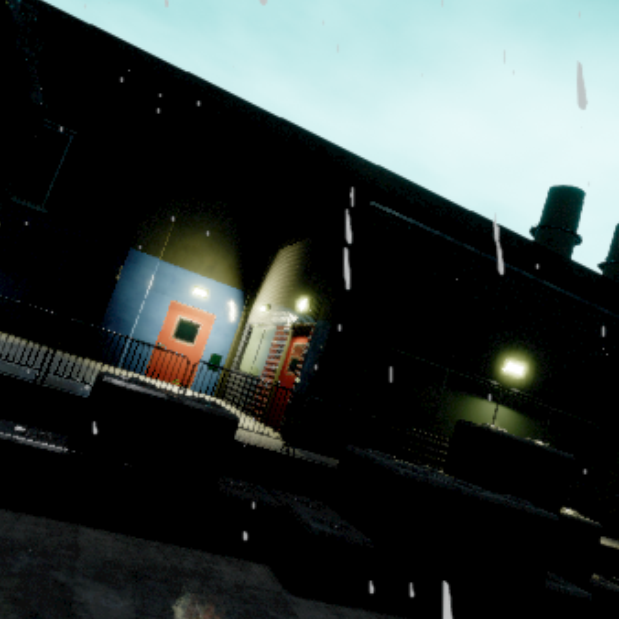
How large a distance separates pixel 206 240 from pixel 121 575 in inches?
534

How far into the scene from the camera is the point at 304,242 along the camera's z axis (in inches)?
634

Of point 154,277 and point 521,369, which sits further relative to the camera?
point 154,277

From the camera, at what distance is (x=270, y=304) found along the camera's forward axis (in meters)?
17.0

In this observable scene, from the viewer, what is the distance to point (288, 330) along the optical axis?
48.2 ft

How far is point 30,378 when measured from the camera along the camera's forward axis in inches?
343

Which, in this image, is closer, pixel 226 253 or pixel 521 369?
pixel 521 369

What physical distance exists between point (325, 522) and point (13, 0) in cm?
704

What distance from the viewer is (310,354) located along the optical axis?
1204cm

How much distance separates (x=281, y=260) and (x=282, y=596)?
11.7 m

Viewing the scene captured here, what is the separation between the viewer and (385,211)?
1192 cm

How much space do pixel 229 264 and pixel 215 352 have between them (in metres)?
2.88

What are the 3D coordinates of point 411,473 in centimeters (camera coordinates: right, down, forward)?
(142, 226, 811)

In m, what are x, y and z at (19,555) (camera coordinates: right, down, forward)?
(-2.92, 2.48, 6.07)

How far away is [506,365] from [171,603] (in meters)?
9.15

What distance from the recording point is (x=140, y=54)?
17646 millimetres

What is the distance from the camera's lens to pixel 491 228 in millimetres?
21816

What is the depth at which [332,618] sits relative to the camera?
708cm

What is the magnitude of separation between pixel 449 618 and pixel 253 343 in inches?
655

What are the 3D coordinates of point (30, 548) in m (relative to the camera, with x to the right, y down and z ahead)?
(-2.93, 2.52, 6.34)
